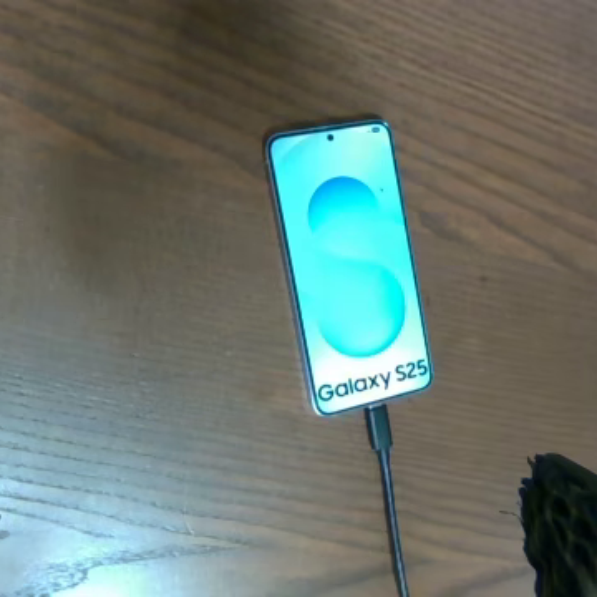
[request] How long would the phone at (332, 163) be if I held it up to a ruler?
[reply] about 14.6 centimeters
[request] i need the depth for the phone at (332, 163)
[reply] about 27.4 centimeters
